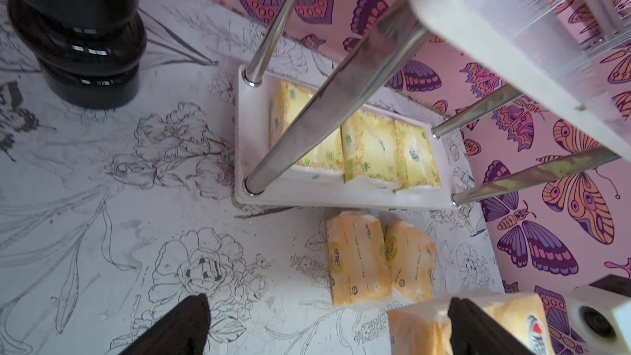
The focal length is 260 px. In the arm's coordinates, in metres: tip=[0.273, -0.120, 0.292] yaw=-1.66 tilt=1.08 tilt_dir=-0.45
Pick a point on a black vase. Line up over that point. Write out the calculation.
Black vase: at (73, 13)
Going straight down, the gripper lands at: (198, 314)
Offset right in the image ≈ -0.167 m
Offset up in the image ≈ 0.203 m
Image right, in the arm's axes = (cos(yaw), sin(yaw)) = (cos(-1.66), sin(-1.66)) = (-0.089, -0.996)
Image up, in the arm's axes = (-sin(yaw), cos(yaw)) = (0.996, -0.089)
Move = offset right × image right + offset up × image up = -0.167 × (-0.089, -0.996) + 0.203 × (0.996, -0.089) = (0.217, 0.148) m
New position = tip + move = (0.273, -0.120) + (0.217, 0.148) = (0.490, 0.028) m
Length of the move = √(0.217² + 0.148²) = 0.263 m
Already lined up (within 0.02 m)? 0.263 ≥ 0.02, so no
